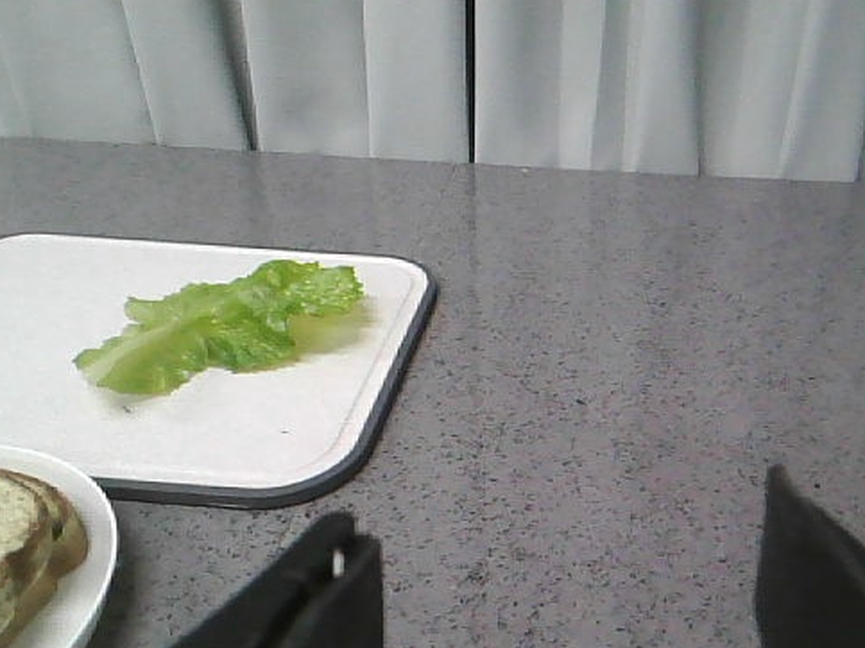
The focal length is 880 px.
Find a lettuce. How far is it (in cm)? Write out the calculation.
Pixel: (221, 328)
Endpoints: (80, 368), (363, 290)
Apparent size = sqrt((363 - 80)**2 + (368 - 290)**2) = 294 px
Physical size ~ 15.1 cm
Distance from the camera = focal length * physical size / apparent size = 880 * 15.1 / 294 = 45.2 cm
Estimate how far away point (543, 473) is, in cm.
42.2
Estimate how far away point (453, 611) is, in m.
0.347
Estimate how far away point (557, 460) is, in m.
0.430
